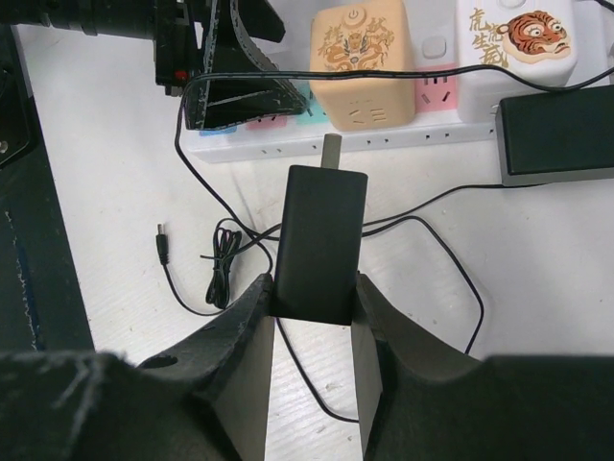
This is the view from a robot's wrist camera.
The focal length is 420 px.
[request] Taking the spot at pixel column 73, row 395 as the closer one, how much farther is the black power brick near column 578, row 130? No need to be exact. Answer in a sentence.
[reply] The black power brick near column 578, row 130 sits deeper in the scene than the spot at pixel column 73, row 395, by 181 mm.
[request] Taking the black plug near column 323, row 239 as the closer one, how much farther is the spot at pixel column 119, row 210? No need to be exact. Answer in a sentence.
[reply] The spot at pixel column 119, row 210 sits deeper in the scene than the black plug near column 323, row 239, by 258 mm.
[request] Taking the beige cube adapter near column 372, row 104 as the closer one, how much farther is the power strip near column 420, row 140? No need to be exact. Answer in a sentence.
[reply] The power strip near column 420, row 140 sits deeper in the scene than the beige cube adapter near column 372, row 104, by 48 mm.
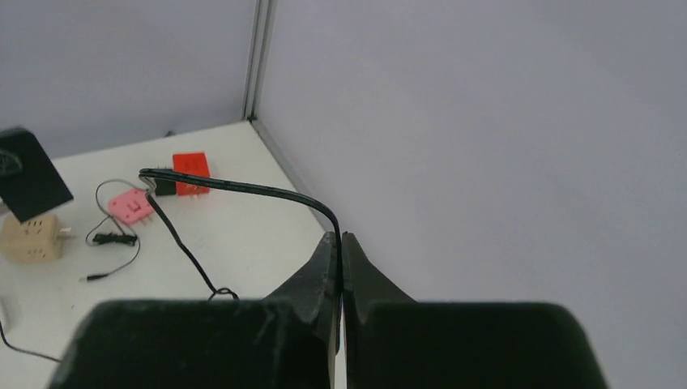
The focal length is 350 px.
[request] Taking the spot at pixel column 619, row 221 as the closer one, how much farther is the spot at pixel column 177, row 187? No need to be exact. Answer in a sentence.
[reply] The spot at pixel column 177, row 187 sits deeper in the scene than the spot at pixel column 619, row 221, by 316 mm.
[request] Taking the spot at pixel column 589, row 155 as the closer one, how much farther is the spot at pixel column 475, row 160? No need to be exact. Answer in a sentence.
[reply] The spot at pixel column 475, row 160 sits deeper in the scene than the spot at pixel column 589, row 155, by 94 mm.
